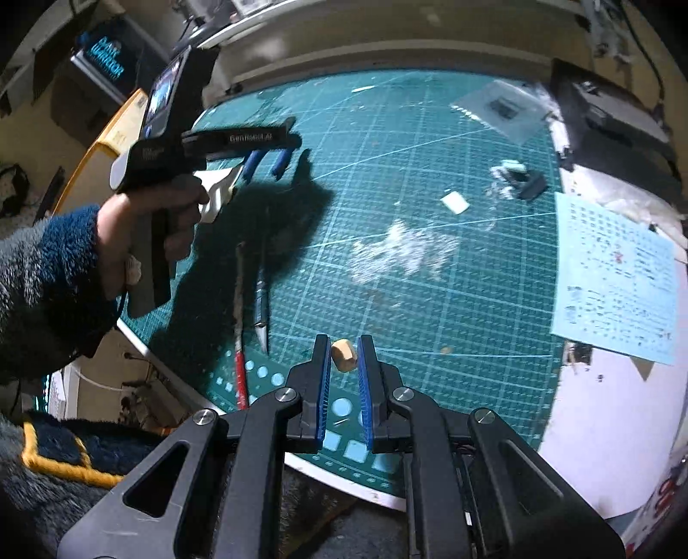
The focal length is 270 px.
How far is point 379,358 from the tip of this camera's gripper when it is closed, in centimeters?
3.6

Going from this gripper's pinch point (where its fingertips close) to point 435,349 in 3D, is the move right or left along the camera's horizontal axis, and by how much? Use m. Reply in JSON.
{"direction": "right", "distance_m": 0.055}

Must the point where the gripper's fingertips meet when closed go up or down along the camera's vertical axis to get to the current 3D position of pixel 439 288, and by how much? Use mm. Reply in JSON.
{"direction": "up", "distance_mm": 29}

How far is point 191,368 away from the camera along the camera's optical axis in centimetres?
20.2

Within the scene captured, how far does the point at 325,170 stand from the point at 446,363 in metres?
0.190

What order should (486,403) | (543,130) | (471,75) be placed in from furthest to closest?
(471,75)
(543,130)
(486,403)

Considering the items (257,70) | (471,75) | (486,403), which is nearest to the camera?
(486,403)

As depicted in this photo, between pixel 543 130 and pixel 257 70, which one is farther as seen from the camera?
pixel 257 70

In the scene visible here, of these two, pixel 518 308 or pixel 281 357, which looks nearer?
pixel 518 308

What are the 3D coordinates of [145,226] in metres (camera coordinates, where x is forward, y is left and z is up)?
(0.149, 0.140, 0.036)

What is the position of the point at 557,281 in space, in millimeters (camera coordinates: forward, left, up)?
(133, -143, -3)

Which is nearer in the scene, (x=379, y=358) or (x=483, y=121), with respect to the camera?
(x=379, y=358)

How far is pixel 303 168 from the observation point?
0.242 m

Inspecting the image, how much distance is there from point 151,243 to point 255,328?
103 mm

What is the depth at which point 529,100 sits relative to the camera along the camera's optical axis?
18.9 centimetres

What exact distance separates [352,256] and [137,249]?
0.161m

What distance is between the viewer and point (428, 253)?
6.77 inches

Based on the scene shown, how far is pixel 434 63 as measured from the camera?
25.7cm

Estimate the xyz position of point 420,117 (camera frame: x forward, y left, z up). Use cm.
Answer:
(22.2, -7.9, 15.9)

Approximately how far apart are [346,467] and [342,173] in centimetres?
22.8

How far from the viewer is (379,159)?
0.708 ft

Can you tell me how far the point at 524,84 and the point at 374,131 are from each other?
21.4 cm

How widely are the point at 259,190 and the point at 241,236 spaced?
5.3 cm

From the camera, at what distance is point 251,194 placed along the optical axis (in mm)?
254

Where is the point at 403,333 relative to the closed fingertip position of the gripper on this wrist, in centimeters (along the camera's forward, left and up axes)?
(3.0, -3.7, 0.2)

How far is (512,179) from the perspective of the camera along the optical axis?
0.167m

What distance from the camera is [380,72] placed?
0.279m
